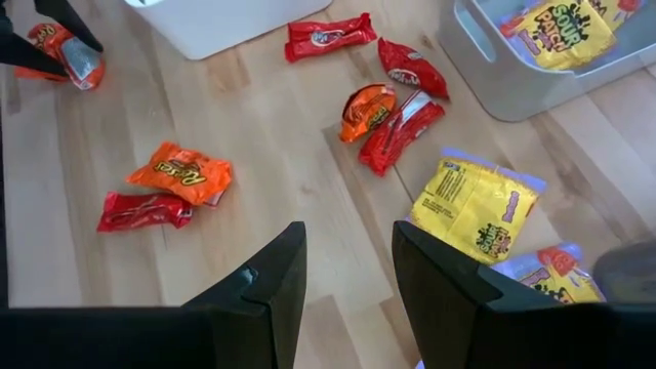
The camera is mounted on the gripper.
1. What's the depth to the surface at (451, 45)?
11.6 in
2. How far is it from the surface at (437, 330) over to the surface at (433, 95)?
10.0 in
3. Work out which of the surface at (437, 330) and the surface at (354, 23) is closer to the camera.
The surface at (437, 330)
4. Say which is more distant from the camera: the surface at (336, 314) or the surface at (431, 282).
The surface at (336, 314)
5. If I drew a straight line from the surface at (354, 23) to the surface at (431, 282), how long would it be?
11.8 in
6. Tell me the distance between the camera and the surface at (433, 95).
11.6 in
